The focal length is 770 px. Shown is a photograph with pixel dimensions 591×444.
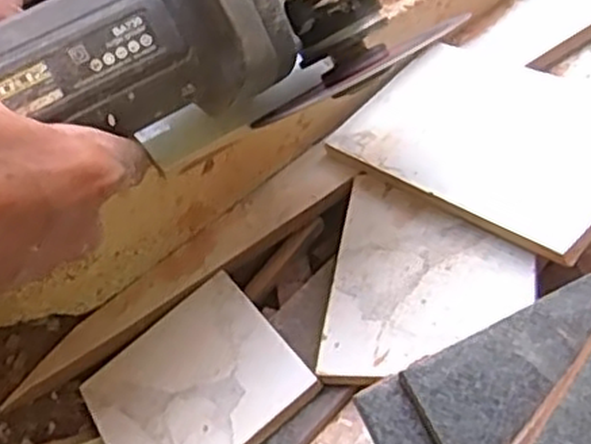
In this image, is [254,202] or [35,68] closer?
[35,68]

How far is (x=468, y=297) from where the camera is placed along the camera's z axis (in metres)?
0.33

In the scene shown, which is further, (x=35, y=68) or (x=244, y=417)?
(x=244, y=417)

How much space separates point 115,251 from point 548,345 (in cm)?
20.6

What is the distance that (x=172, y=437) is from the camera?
338mm

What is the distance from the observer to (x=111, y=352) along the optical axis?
385 millimetres

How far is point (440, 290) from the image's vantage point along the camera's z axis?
13.20 inches

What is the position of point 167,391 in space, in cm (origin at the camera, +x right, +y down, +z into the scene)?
(-5.9, 7.8, 35.7)

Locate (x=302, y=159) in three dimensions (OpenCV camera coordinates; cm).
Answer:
(0.4, -3.4, 42.0)

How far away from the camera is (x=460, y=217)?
35.0cm

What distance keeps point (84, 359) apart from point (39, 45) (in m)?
0.18

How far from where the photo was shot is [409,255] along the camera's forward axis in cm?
35.2

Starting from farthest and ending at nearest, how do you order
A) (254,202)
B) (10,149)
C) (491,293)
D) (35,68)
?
(254,202), (491,293), (35,68), (10,149)

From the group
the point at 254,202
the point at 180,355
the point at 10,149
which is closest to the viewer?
the point at 10,149

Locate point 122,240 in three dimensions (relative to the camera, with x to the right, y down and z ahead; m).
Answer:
(-0.084, 0.009, 0.376)

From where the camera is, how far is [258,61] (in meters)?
0.28

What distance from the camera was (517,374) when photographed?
0.28 metres

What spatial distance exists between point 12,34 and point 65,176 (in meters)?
0.06

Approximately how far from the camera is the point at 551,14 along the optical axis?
16.68 inches

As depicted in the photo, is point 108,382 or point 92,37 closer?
point 92,37

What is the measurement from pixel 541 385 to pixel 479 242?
0.263ft

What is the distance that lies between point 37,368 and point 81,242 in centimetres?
15.3

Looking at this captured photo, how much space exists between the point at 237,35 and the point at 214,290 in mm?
150
